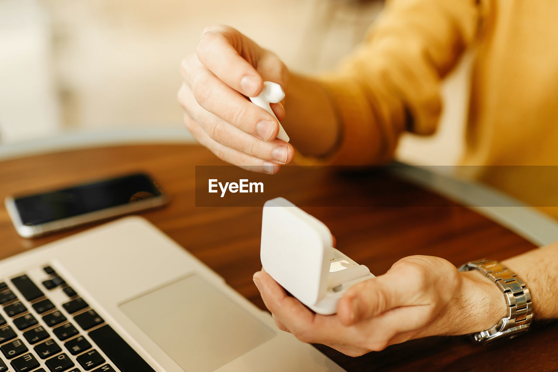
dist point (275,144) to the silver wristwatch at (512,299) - 0.194 m.
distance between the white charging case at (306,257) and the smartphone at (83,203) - 0.335 m.
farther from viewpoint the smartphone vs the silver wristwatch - The smartphone.
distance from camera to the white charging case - 0.388 m.
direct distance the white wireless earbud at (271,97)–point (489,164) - 0.459 m.
